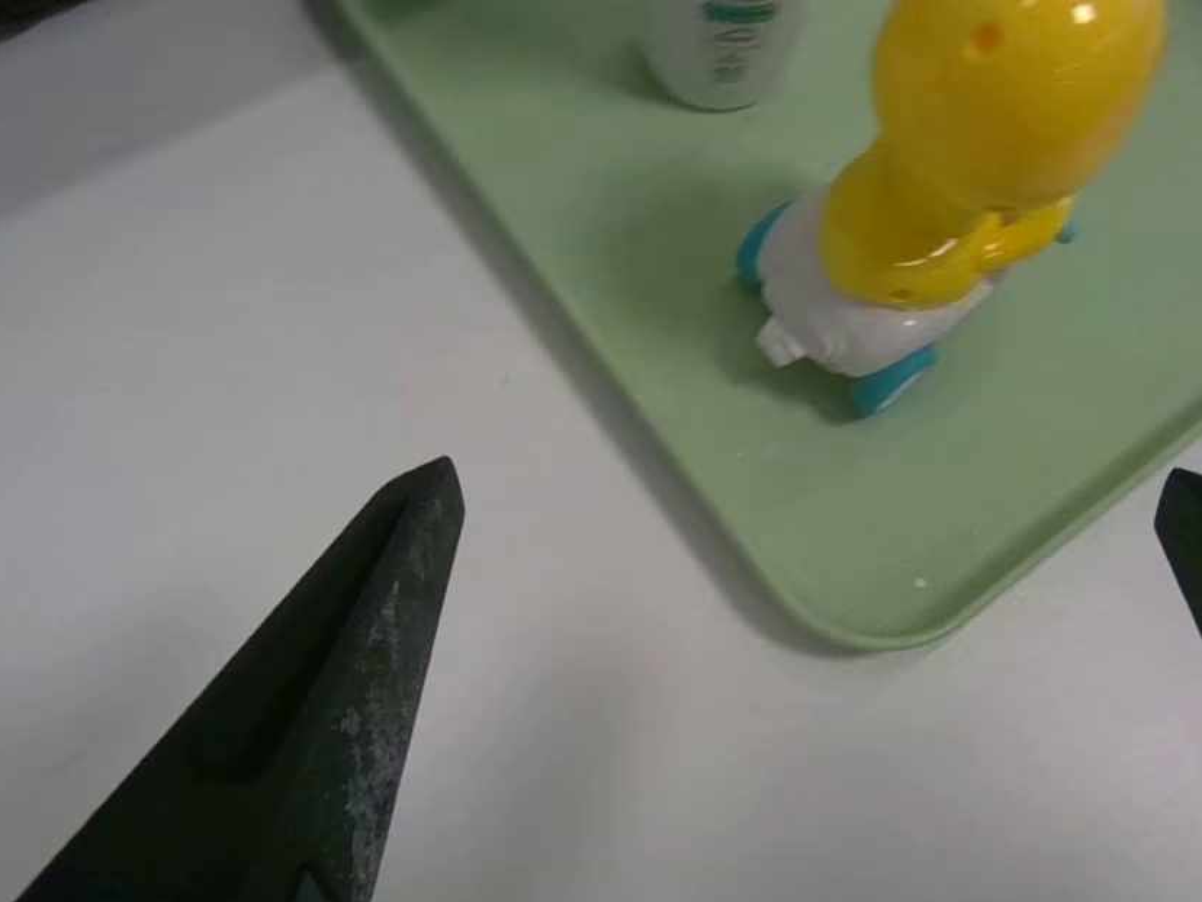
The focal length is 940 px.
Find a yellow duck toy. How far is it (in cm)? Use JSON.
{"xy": [1011, 77], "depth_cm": 15.9}
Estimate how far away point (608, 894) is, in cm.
21.5
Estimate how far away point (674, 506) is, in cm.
24.2
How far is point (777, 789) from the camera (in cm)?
22.7
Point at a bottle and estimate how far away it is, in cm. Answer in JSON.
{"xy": [720, 41], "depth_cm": 24.6}
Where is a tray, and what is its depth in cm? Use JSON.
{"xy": [889, 513], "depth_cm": 24.9}
